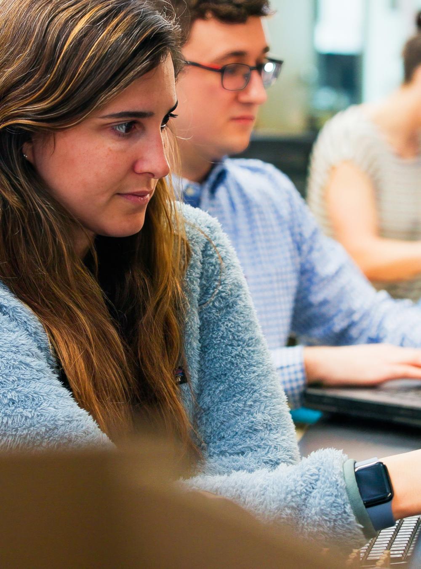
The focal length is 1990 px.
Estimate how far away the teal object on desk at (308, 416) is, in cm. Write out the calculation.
Endpoints: (290, 412), (322, 415)
True size ≈ 3.7 cm
Size in the image = √((322 - 290)² + (415 - 412)²) = 32 px
Distance = focal length · true size / size in the image = 1990 · 3.7 / 32 = 230.1 cm
